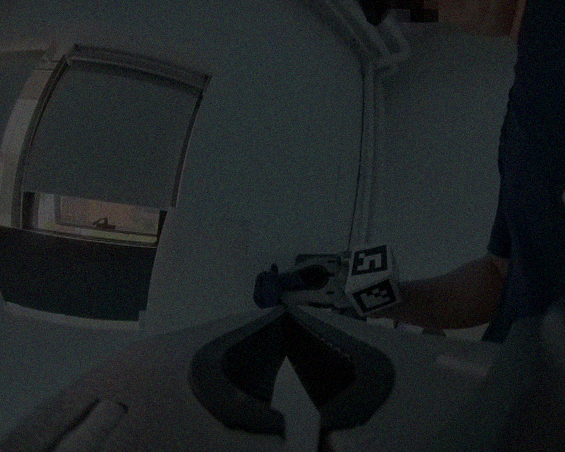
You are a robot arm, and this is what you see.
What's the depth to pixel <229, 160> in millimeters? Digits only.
612
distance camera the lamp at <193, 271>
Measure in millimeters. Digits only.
187
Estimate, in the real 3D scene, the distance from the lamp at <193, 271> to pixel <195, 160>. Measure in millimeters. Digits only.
488
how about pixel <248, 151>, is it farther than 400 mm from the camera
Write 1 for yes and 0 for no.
1
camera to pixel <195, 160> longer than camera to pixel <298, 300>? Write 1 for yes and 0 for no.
1
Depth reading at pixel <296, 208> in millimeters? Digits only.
833
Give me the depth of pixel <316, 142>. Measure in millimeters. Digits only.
870
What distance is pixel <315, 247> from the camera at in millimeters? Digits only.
945
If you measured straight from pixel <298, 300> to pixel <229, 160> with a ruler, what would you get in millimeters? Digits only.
564
